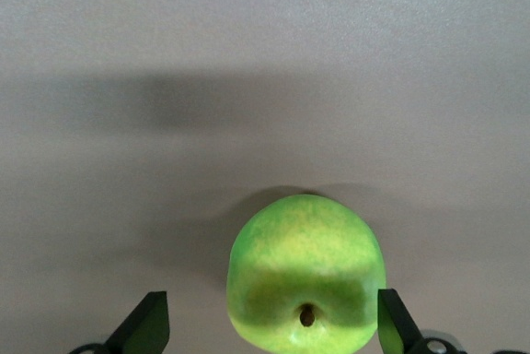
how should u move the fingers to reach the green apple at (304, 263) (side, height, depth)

Right 1.4 cm, up 2.2 cm and back 1.3 cm

